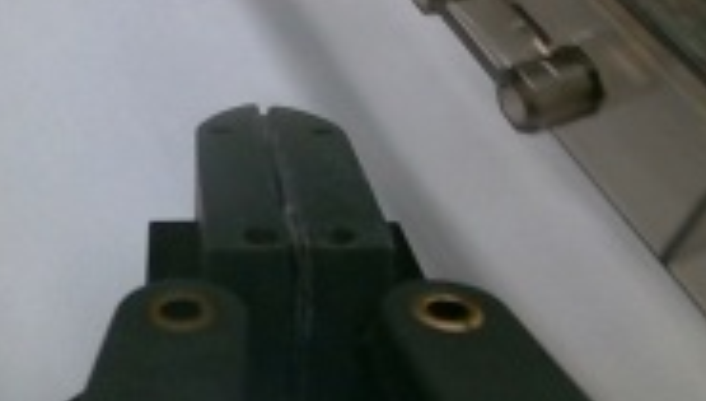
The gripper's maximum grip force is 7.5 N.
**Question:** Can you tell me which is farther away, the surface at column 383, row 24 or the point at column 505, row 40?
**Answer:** surface at column 383, row 24

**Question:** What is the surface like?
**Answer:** It is a plain, pale white or light grey surface.

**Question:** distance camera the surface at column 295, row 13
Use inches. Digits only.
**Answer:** 7.5

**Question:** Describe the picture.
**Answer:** A dark gripper with closed jaws points over a pale surface, with part of a transparent, shiny object at the upper right.

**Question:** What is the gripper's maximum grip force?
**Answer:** The gripper's maximum grip force is 7.5 N.

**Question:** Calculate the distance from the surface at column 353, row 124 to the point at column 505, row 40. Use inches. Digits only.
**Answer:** 2.0

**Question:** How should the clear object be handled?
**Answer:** Gently, to avoid scratching or cracking it.

